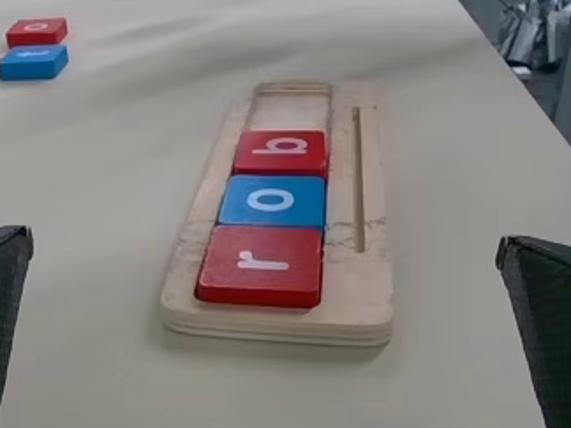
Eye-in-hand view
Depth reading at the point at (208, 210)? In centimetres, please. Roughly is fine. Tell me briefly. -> 22 cm.
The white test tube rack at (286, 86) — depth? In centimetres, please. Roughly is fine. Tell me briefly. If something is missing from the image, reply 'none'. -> none
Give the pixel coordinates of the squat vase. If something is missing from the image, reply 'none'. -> none
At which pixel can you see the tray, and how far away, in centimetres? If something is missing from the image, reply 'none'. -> (279, 305), 18 cm
